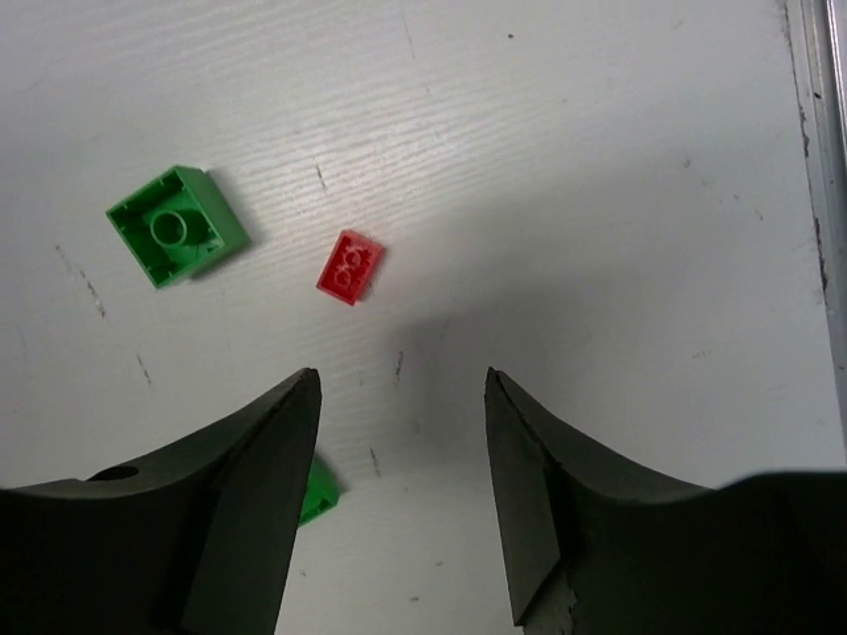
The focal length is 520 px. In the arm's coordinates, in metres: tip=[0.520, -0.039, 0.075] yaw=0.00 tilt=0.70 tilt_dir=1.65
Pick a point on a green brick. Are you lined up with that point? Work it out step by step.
Green brick: pixel (178, 225)
Going straight down, the gripper lands at: (417, 340)
Gap right in the image ≈ -0.088 m
Gap up in the image ≈ 0.043 m
Image right, in the arm's axes = (cos(yaw), sin(yaw)) = (cos(0.00), sin(0.00)) = (1.000, 0.000)
Image up, in the arm's axes = (-sin(yaw), cos(yaw)) = (0.000, 1.000)
Move = gap right × image right + gap up × image up = -0.088 × (1.000, 0.000) + 0.043 × (0.000, 1.000) = (-0.088, 0.043) m
Target = tip + move = (0.520, -0.039) + (-0.088, 0.043) = (0.432, 0.004) m
Distance to move = √((-0.088)² + 0.043²) = 0.098 m
Lined up (within 0.02 m)? 0.098 ≥ 0.02, so no
